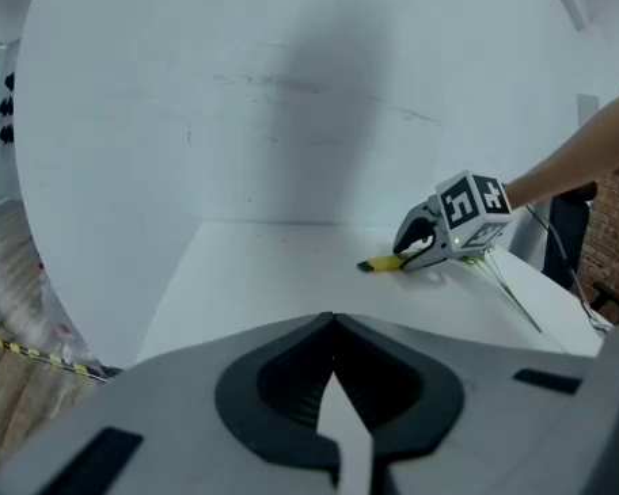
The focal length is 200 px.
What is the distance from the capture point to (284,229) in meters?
0.43

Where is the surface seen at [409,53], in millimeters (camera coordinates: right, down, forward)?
(211, -418, 291)

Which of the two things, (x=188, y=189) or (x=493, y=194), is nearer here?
(x=493, y=194)

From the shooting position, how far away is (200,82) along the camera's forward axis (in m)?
0.28

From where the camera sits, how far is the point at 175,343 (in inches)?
7.68

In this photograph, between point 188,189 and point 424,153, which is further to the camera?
point 424,153

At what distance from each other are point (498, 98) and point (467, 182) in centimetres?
56.1

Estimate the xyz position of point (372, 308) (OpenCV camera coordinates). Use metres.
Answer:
(0.084, 0.085, 0.272)

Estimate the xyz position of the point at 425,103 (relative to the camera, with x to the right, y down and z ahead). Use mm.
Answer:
(270, -332, 359)

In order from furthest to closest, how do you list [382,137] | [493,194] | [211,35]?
[382,137], [211,35], [493,194]

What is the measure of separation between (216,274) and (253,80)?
1.114 feet

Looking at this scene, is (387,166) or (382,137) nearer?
(382,137)

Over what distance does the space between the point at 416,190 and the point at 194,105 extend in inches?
21.24

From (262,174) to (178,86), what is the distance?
23.6 cm

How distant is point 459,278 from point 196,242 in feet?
1.63

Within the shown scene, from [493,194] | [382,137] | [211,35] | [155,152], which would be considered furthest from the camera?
[382,137]

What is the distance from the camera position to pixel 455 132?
0.41 metres

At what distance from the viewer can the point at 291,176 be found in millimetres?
404

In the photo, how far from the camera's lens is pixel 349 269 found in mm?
342

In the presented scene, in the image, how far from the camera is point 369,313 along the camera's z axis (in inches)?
10.38

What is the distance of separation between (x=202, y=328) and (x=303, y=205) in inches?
12.16

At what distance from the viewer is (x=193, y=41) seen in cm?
23.3

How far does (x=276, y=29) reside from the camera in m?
0.25
